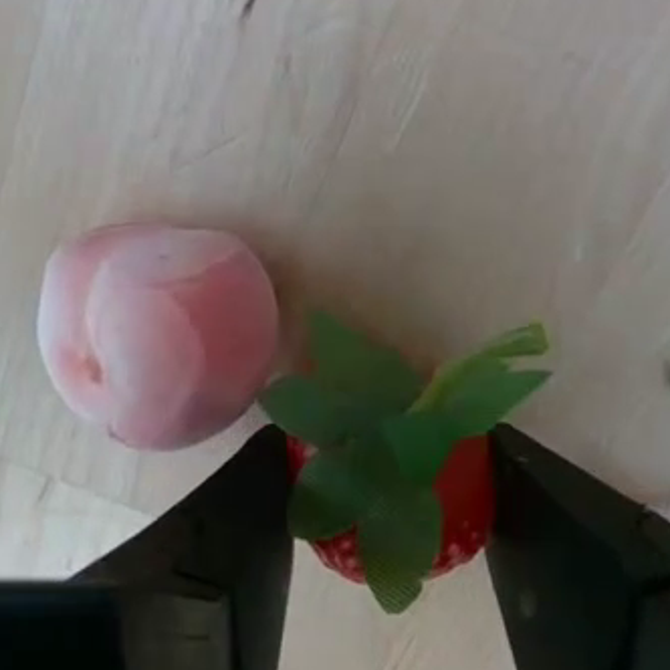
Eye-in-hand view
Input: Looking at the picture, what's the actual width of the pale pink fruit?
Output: 3.3 cm
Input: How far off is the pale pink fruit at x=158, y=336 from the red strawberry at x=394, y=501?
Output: 3.9 cm
